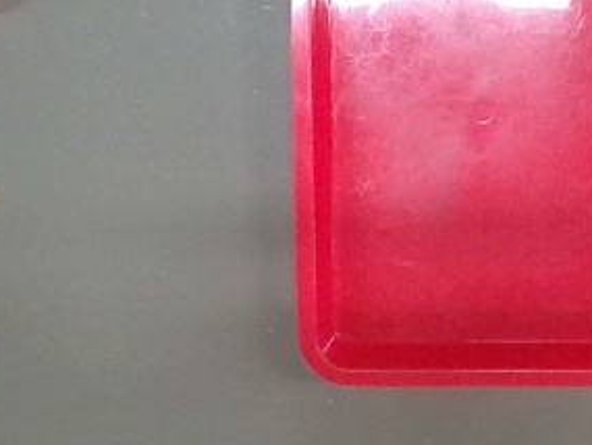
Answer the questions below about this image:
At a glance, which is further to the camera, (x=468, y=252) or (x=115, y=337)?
(x=115, y=337)

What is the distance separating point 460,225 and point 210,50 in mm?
219

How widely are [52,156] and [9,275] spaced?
98 mm

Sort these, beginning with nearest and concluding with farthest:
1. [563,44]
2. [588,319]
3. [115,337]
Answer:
[563,44] → [588,319] → [115,337]

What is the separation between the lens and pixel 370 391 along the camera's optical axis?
24.26 inches

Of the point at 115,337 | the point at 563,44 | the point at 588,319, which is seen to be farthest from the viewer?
the point at 115,337

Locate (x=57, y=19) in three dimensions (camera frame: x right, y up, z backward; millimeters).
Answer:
(-168, 145, -596)

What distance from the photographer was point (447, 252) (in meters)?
0.586

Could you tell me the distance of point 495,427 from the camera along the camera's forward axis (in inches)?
23.91

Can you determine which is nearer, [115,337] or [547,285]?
[547,285]

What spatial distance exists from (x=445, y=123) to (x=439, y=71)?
0.037 metres

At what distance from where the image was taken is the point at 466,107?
1.852ft

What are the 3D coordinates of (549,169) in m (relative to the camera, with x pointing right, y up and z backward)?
(0.184, 0.038, -0.564)

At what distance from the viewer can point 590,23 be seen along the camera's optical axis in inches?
21.26

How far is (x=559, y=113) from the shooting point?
556 mm

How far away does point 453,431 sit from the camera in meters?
0.613

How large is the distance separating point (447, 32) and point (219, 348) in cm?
29.0

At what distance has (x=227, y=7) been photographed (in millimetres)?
577

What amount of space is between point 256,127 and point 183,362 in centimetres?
18.9

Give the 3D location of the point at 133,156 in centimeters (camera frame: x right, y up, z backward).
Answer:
(-11.6, 4.8, -60.7)

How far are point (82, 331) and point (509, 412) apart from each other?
332 millimetres

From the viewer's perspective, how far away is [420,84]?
56.6 cm
